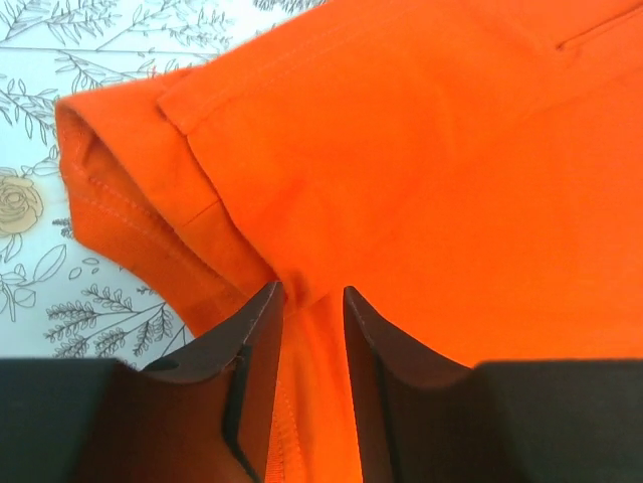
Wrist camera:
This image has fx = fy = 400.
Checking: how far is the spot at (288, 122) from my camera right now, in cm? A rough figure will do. The spot at (288, 122) sits about 18 centimeters away.
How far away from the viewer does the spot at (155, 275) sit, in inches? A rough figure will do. The camera is 7 inches from the spot at (155, 275).
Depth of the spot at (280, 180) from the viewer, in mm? Its depth is about 175 millimeters.
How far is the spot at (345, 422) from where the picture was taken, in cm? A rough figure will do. Estimated at 20 centimeters.
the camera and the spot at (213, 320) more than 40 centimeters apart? no
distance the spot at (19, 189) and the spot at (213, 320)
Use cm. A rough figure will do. Just about 10 centimeters.
